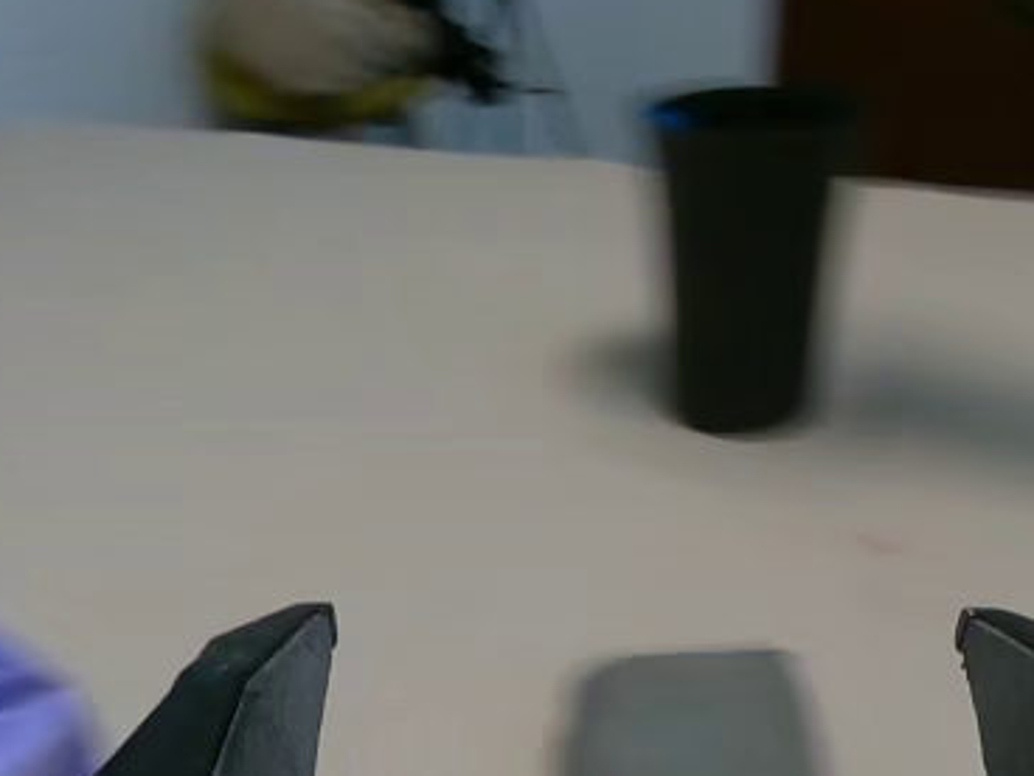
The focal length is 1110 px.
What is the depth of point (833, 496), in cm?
36.8
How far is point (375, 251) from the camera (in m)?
0.634
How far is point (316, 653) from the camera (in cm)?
11.7
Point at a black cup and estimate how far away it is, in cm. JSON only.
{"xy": [751, 156], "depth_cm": 34.8}
